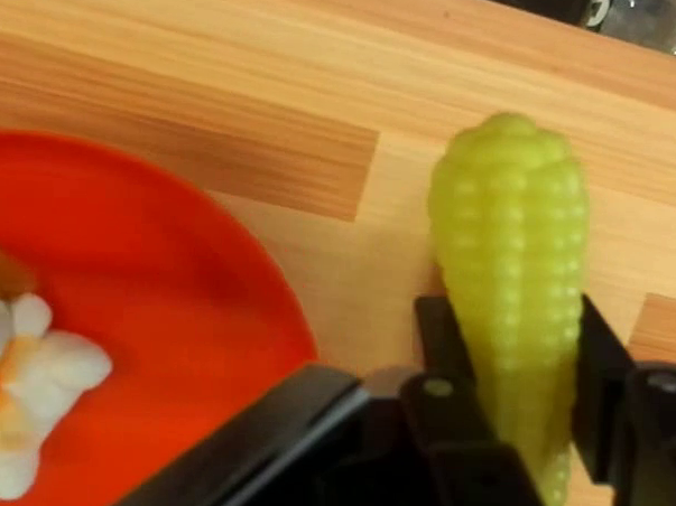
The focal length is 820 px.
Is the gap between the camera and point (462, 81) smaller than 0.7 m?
yes
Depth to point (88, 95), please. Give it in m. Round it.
0.25 m
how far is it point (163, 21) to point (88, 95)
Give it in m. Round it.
0.03 m
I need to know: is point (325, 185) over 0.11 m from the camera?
yes
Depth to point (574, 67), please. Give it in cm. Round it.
26 cm
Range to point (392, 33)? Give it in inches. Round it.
10 in
